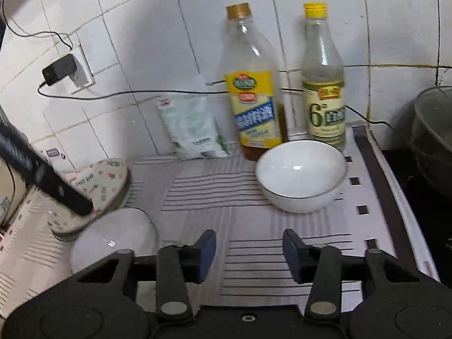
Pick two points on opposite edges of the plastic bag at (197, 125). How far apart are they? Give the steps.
Physical size ≈ 8.6 cm
Edges: (169, 136), (214, 119)
Apparent size = √((214 - 169)² + (136 - 119)²) = 48 px
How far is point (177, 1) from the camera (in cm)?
33.0
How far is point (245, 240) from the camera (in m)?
0.310
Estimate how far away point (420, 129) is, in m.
0.285
